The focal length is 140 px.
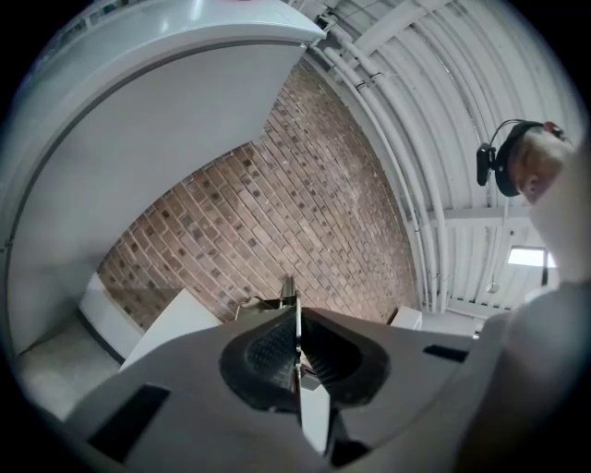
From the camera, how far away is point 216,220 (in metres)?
0.610

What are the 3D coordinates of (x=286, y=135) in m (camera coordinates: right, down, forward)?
(-0.064, -0.634, 0.753)

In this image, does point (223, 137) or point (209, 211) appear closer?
point (223, 137)

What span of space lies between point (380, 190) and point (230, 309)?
1.504 metres

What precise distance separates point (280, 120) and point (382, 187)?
1.076 metres

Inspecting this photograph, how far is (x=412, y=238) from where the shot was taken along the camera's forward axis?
4.778 feet

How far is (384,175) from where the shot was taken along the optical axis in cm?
121.2

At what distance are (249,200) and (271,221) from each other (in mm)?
153

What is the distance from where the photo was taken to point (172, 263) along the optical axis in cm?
51.7

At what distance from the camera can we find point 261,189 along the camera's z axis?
0.703 m

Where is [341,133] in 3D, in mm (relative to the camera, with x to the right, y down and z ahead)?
(360, -844, 953)

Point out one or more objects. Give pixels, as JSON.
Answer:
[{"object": "table", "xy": [172, 325]}, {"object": "panel", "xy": [289, 298]}]

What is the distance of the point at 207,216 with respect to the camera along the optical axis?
1.937 feet

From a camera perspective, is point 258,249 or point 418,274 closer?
point 258,249

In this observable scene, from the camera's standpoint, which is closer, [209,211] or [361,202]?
[209,211]

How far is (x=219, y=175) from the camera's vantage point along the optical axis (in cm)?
60.6

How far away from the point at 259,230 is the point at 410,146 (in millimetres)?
1397

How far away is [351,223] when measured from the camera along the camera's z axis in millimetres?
987
